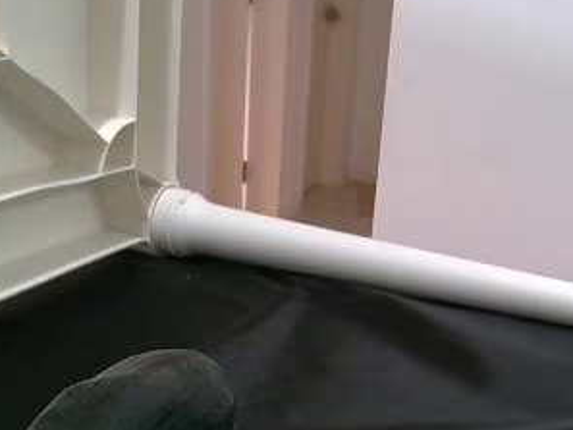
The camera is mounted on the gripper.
Prompt: Work out how far the point at [66, 31] is from the camera's viewpoint. No need to be exact. Tell me briefly.
Response: 18 inches, roughly.

Prompt: Is the point at [47, 66] further back in the scene than the point at [436, 222]? Write 1 for yes and 0 for no.
Response: 0

Prompt: If I'm looking through this camera, how far away is the point at [354, 301]? No need to be exact. Answer in a sentence.
Response: It's about 20 inches away.

